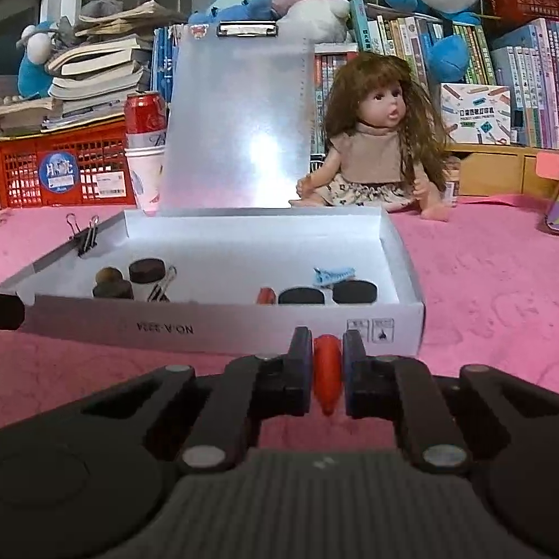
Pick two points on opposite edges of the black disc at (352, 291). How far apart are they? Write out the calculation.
Actual span ≈ 3.3 cm
Edges: (332, 291), (377, 291)
Apparent span = 377 − 332 = 45 px
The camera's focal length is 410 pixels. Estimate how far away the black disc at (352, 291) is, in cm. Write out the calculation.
Distance from the camera = focal length × actual span ÷ apparent span = 410 × 3.3 ÷ 45 = 30.1 cm
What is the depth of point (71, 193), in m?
0.655
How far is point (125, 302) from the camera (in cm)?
22.4
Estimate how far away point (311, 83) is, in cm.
60.3
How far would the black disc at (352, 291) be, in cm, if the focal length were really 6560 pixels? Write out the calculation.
Distance from the camera = focal length × actual span ÷ apparent span = 6560 × 3.3 ÷ 45 = 481.1 cm
